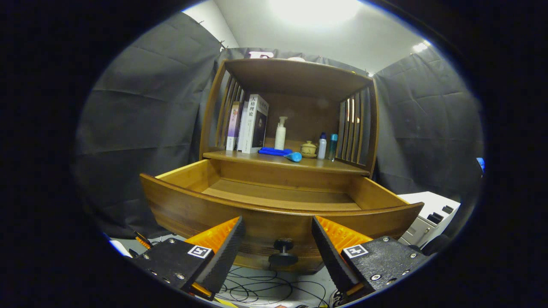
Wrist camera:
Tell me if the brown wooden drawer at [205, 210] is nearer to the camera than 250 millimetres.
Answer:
yes
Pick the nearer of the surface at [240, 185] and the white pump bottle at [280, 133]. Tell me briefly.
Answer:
The surface at [240, 185] sits closer.
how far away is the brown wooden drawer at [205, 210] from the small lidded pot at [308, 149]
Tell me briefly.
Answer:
518 millimetres or so.
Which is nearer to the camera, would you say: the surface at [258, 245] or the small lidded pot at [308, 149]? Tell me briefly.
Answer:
That's the surface at [258, 245].
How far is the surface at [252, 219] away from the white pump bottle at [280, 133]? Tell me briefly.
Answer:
Approximately 514 millimetres.
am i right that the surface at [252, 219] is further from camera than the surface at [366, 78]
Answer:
no
